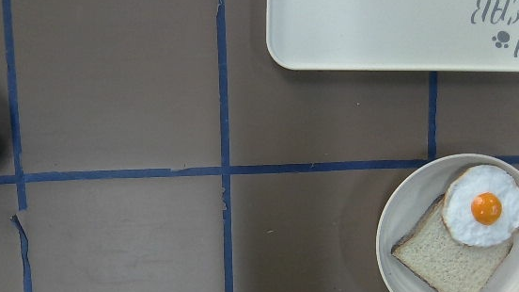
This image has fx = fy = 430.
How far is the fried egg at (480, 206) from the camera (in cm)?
48.3
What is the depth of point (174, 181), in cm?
51.0
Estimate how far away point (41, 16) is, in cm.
49.1
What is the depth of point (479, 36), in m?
0.492
